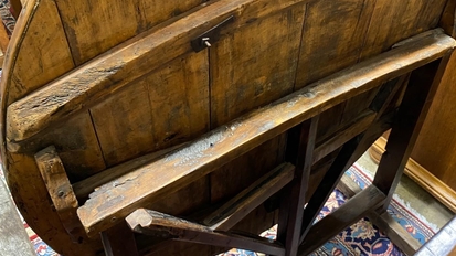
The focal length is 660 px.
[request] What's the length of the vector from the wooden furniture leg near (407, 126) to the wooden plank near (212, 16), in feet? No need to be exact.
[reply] 3 ft
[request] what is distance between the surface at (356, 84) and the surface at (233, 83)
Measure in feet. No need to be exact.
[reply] Estimated: 1 ft.
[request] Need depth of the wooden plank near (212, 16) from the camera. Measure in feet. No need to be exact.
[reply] It's about 4 ft away.
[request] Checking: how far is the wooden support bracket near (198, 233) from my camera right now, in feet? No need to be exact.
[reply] Estimated at 5 ft.
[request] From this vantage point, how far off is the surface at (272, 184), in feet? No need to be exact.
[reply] I'd estimate 6 ft.
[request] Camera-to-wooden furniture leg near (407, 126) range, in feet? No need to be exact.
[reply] Depth: 7 ft.
